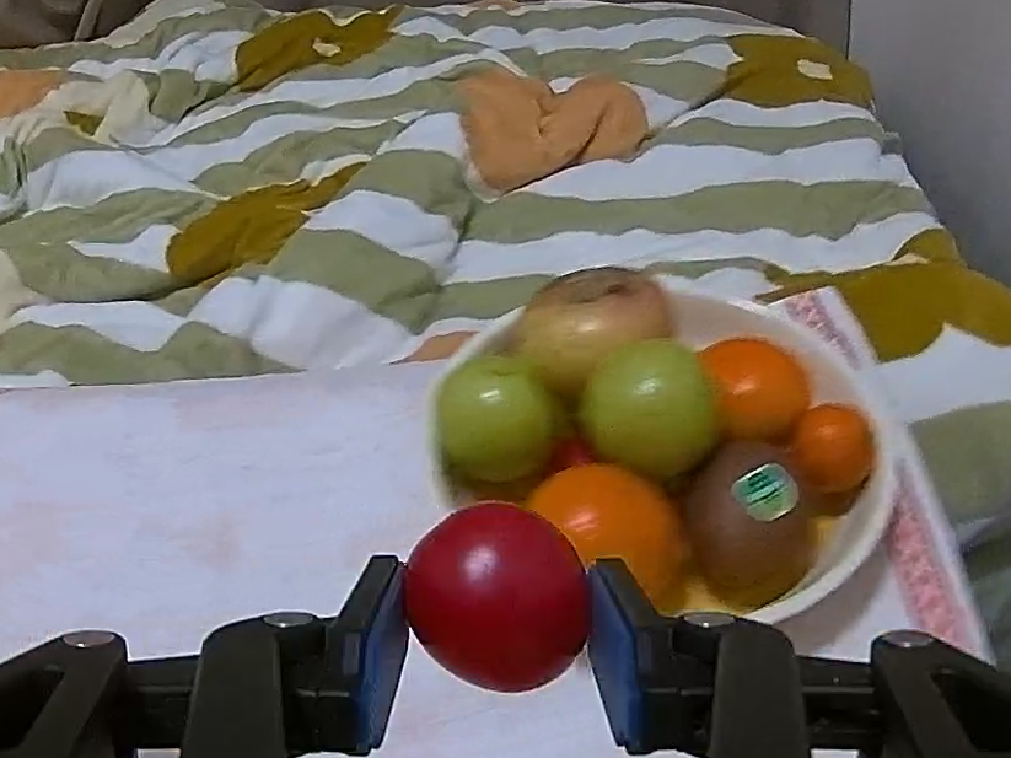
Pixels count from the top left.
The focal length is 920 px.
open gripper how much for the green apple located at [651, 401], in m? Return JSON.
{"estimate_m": 0.052}

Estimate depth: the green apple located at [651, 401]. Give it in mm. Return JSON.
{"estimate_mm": 345}

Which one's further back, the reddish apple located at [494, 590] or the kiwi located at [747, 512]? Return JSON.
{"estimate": "kiwi"}

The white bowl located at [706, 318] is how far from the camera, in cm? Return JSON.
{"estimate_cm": 44.3}

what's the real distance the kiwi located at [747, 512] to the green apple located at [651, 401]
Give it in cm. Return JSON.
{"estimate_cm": 5.6}

